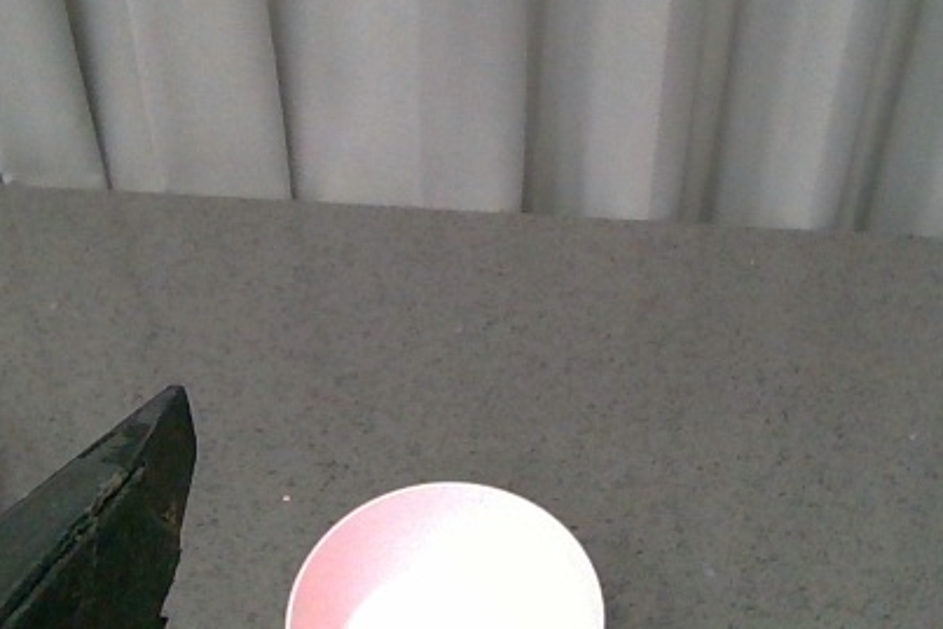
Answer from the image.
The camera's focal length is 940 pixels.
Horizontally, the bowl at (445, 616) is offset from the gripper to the left.
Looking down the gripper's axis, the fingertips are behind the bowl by 186 millimetres.
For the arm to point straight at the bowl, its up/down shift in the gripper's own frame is 293 millimetres down.
